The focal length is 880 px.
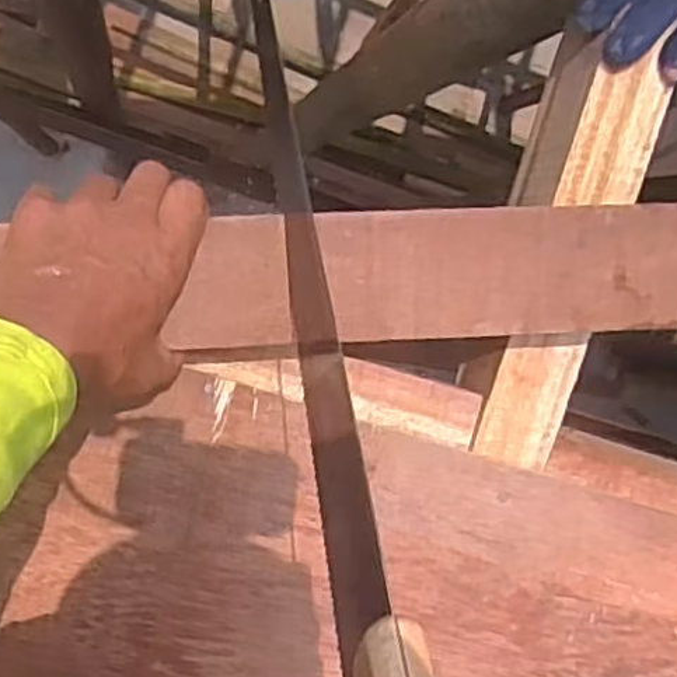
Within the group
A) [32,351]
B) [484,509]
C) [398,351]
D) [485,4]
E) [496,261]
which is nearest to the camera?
[32,351]

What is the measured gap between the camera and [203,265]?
441mm

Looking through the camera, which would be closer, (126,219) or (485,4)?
(126,219)

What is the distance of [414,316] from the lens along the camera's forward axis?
1.539ft

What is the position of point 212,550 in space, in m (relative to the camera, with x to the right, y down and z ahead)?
(-0.074, 0.124, 0.501)

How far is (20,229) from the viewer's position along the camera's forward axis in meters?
0.40

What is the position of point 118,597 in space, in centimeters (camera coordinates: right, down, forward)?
(-12.9, 15.3, 49.5)

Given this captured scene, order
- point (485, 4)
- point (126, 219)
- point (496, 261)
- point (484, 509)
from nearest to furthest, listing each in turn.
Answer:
point (126, 219) < point (496, 261) < point (484, 509) < point (485, 4)

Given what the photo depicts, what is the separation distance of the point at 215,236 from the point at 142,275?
0.187 feet

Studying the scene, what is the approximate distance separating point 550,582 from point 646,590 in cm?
6.2

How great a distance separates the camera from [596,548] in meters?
0.56

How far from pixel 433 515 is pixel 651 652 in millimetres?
167

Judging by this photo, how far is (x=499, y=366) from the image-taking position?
541 millimetres

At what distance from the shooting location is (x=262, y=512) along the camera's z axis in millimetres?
508

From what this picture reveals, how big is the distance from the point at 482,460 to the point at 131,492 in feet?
0.69

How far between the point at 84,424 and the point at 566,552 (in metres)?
0.30

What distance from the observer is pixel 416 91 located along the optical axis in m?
0.89

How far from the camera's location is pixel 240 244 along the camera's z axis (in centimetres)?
44.4

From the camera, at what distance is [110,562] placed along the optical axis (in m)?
0.49

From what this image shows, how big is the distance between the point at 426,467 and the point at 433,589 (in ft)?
0.25

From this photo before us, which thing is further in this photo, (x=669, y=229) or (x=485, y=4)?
(x=485, y=4)

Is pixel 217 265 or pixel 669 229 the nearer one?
pixel 217 265

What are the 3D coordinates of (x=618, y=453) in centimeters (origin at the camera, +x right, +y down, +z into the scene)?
(16.9, 7.2, 56.5)
